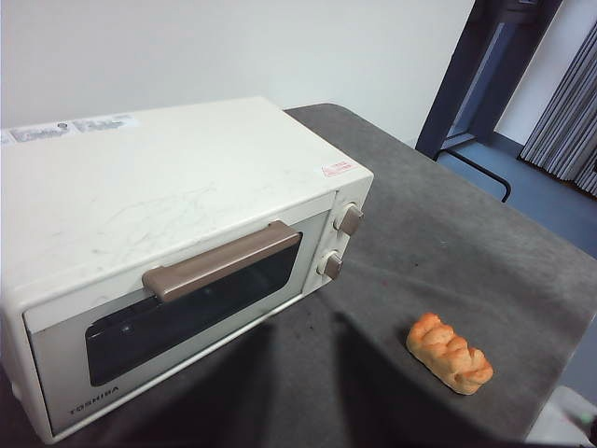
<question>what depth is the bread near [449, 352] at</question>
<answer>Approximately 519 millimetres</answer>
<question>What distance separates point [516, 281] from the bread near [449, 352]?</question>
<answer>Approximately 296 millimetres</answer>
<question>Can you estimate how far point [378, 22] is from point [142, 33]?</question>
<answer>Approximately 681 millimetres</answer>
<question>How far off is point [280, 264] from whoever took this picture?</question>
<answer>Approximately 465 millimetres</answer>
<question>Point [142, 33]: how much farther than point [484, 413]?</question>
<answer>Approximately 176 millimetres</answer>
<question>How much distance separates the camera from point [214, 204]?</question>
<answer>Approximately 364 millimetres</answer>
<question>How far into the scene is point [516, 281], counting from the camera?</question>
<answer>Approximately 739 millimetres</answer>
